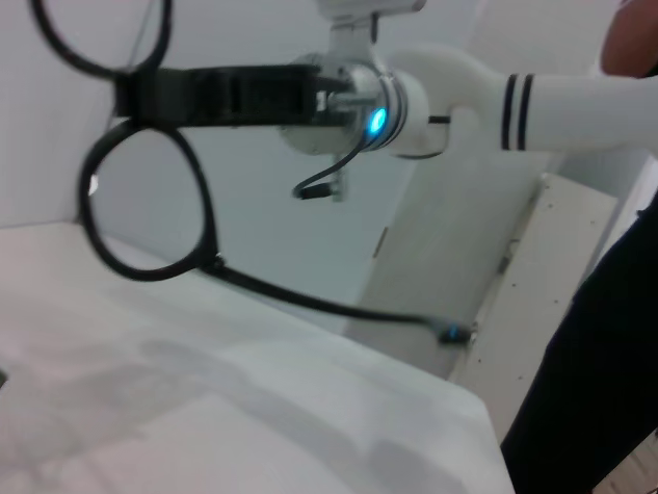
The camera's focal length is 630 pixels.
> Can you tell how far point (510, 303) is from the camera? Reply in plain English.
From where the picture was taken, point (510, 303) is about 1872 millimeters away.
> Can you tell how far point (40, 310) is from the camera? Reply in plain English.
From where the picture was taken, point (40, 310) is about 536 millimeters away.
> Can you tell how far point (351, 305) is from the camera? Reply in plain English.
From where the picture was taken, point (351, 305) is about 816 millimeters away.
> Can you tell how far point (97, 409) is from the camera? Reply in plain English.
From where the picture was taken, point (97, 409) is about 423 millimeters away.
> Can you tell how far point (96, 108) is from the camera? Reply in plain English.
From where the picture was taken, point (96, 108) is about 772 millimeters away.
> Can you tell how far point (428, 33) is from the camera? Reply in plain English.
From where the picture was taken, point (428, 33) is about 782 millimeters away.
